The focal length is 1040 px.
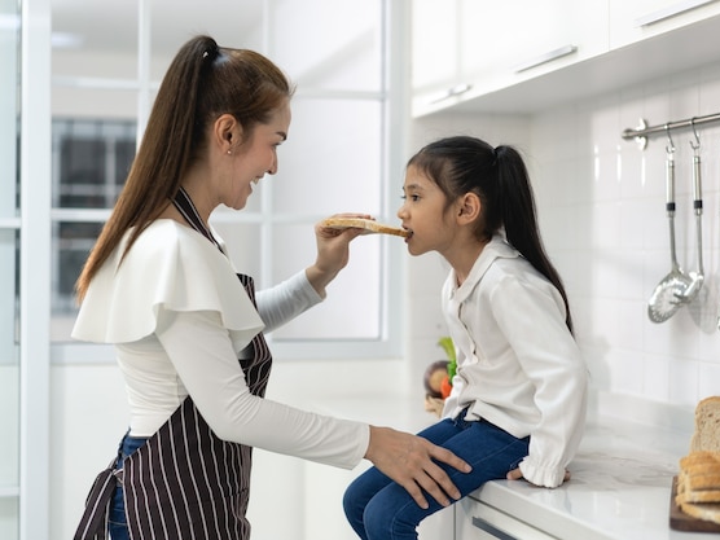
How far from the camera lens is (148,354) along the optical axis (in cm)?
146

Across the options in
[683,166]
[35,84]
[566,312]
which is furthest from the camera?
[35,84]

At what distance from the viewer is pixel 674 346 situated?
7.47 ft

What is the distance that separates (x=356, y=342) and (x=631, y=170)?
937 mm

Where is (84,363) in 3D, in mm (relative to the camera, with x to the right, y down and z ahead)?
(-722, 245, 2720)

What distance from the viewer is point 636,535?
1.33 meters

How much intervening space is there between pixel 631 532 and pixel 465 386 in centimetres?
51

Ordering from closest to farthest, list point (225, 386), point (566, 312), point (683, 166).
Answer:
point (225, 386), point (566, 312), point (683, 166)

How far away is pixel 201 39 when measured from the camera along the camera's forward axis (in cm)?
150

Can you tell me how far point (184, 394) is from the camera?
148cm

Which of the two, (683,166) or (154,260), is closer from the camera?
(154,260)

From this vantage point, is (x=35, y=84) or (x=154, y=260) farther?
(x=35, y=84)

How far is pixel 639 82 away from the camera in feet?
7.73

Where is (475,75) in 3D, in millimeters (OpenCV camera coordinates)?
(275, -461, 2469)

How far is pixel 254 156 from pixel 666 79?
115cm

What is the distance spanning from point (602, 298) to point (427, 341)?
582 mm

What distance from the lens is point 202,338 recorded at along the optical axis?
139cm

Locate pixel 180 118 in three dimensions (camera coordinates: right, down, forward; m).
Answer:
(-0.25, -0.21, 1.46)

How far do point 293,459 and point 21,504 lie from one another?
72 cm

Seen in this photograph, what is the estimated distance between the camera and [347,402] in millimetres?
2748

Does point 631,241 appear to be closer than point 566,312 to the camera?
No

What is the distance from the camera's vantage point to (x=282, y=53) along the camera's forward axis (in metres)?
2.91

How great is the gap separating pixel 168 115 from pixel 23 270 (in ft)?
4.44
